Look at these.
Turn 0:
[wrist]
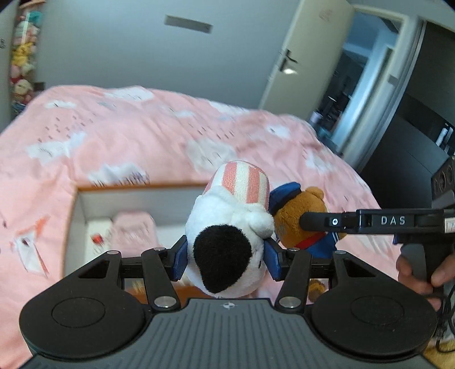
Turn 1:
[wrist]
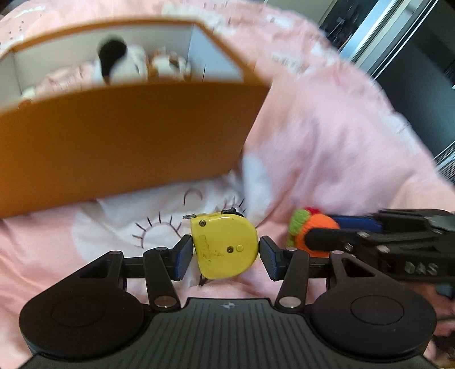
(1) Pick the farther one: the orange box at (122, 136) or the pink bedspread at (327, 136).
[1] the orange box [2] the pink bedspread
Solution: [2]
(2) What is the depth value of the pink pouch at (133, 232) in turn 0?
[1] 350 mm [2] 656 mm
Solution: [1]
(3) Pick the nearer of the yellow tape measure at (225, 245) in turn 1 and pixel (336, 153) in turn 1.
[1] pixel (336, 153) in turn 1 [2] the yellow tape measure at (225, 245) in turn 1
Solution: [2]
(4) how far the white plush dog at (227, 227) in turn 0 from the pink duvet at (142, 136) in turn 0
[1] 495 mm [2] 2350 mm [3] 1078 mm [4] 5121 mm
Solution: [1]
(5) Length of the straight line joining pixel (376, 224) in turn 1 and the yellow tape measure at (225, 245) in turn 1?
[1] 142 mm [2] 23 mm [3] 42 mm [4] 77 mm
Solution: [1]
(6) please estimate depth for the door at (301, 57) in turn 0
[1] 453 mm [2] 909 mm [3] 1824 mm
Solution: [3]
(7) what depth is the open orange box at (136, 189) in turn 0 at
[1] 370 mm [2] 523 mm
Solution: [1]
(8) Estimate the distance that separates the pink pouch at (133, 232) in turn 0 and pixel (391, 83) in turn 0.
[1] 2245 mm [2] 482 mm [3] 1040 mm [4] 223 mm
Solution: [1]
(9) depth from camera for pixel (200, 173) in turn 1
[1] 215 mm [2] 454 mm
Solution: [1]
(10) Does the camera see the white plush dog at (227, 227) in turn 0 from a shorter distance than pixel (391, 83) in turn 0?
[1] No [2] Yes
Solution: [2]
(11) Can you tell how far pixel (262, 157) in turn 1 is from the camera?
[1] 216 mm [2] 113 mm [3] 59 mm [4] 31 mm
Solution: [1]
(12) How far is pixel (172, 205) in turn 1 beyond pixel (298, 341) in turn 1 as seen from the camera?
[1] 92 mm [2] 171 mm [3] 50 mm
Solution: [2]
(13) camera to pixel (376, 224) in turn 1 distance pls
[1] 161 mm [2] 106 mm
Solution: [1]
